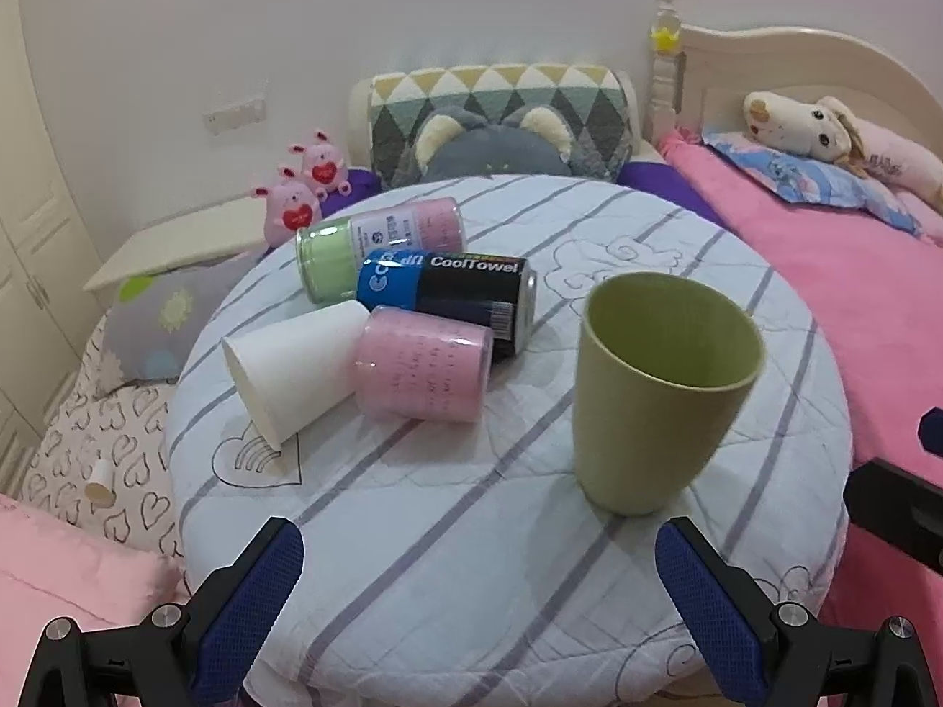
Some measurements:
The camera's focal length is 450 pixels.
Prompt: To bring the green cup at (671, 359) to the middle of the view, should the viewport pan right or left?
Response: right

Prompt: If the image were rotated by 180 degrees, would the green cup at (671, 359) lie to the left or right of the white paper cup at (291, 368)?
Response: left

